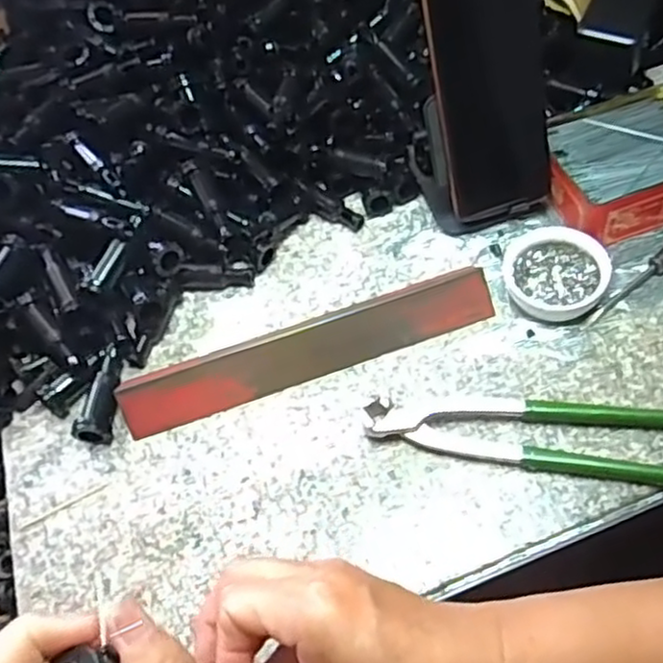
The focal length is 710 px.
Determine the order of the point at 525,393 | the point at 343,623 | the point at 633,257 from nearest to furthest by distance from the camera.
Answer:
1. the point at 343,623
2. the point at 525,393
3. the point at 633,257

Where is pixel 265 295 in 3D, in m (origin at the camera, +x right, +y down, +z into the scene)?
(-0.046, -0.025, 0.552)

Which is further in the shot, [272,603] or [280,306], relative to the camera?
[280,306]

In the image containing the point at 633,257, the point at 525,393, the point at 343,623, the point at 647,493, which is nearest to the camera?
the point at 343,623

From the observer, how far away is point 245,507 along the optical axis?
450 millimetres

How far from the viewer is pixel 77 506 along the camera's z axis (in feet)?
1.559

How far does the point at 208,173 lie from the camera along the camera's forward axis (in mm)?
562

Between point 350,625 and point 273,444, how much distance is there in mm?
212

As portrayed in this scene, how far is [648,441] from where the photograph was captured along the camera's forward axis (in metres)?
0.425

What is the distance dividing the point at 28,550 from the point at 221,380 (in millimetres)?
156

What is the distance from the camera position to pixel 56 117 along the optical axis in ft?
1.934

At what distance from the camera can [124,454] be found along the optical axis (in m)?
0.492

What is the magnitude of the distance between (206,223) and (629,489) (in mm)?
362

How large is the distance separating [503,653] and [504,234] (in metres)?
0.344

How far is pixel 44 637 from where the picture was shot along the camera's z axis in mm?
221

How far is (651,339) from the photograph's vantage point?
0.467 metres

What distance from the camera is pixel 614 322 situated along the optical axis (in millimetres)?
481

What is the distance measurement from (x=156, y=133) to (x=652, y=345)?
0.410m

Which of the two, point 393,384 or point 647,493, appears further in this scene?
point 393,384

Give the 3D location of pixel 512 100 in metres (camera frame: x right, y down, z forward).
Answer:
(0.133, -0.165, 0.504)

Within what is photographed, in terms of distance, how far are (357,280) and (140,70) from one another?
240mm

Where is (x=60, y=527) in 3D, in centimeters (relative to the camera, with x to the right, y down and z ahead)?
(-16.7, 12.6, 46.9)

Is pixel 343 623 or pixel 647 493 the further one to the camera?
pixel 647 493
